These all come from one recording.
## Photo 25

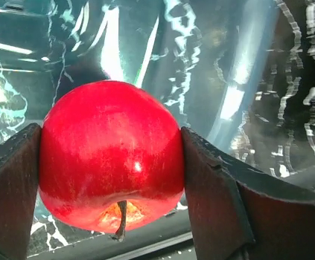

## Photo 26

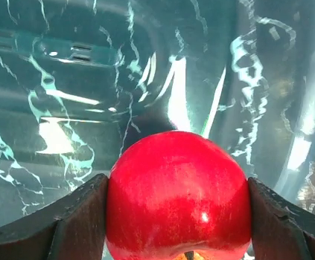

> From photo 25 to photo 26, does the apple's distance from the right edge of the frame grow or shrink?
Shrink.
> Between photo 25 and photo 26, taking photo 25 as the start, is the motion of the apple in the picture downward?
Yes.
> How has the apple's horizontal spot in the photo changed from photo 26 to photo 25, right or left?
Left.
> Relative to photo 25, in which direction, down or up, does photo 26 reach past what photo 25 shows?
Up.
